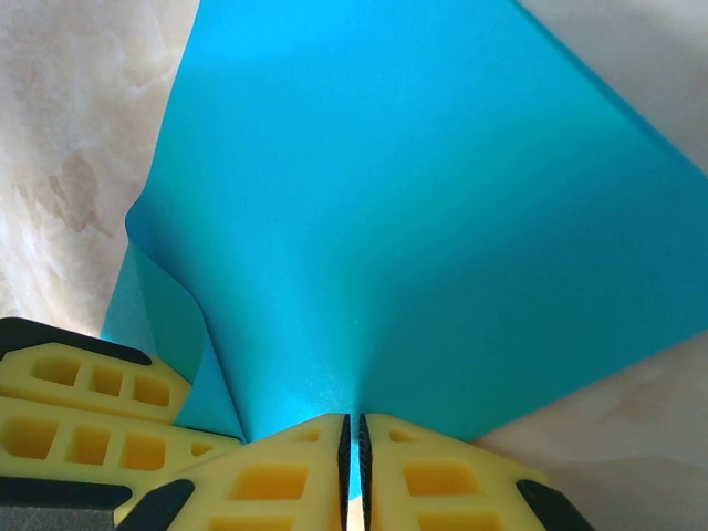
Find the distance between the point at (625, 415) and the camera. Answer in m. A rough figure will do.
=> 0.06 metres
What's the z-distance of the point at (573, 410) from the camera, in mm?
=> 65 millimetres
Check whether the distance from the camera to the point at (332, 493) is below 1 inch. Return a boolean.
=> false
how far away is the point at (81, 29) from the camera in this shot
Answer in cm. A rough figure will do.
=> 12 centimetres
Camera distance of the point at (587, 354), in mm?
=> 61 millimetres
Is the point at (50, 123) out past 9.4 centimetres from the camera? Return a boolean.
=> true
